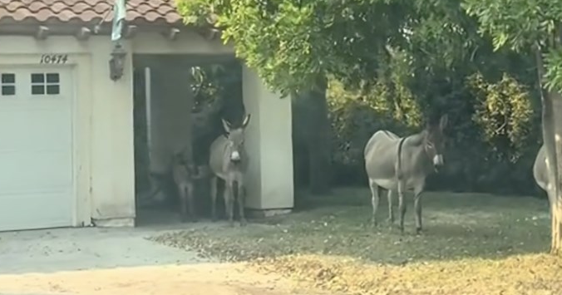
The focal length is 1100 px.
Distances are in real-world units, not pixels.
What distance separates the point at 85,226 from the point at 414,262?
6061mm

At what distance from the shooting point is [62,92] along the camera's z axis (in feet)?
55.3

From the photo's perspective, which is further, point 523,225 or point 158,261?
point 523,225

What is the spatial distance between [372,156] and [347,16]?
14.8 feet

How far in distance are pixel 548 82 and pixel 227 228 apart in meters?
7.84

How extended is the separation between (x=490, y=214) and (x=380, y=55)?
19.2ft

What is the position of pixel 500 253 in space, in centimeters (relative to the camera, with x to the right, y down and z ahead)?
(268, 129, 1345)

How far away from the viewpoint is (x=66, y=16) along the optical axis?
16195 millimetres

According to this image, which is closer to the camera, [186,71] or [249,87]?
[249,87]

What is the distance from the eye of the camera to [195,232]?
16218mm

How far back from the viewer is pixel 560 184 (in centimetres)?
1243

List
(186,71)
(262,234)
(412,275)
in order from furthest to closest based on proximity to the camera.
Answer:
(186,71)
(262,234)
(412,275)

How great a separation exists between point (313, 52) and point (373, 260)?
8.38 ft

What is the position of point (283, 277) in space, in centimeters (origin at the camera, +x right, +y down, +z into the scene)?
(3, 142, 1208)

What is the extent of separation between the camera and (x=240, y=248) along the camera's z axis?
562 inches

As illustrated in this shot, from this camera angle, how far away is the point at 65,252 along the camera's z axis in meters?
14.3

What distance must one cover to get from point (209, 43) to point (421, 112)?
23.0 ft

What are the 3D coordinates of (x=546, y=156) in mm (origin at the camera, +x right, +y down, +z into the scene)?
(3164, 109, 13123)

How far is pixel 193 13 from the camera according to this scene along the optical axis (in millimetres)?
15683

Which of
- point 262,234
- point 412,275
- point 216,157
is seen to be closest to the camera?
point 412,275

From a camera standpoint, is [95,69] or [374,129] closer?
[95,69]

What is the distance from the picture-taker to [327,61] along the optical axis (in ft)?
41.4

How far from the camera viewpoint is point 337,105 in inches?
960
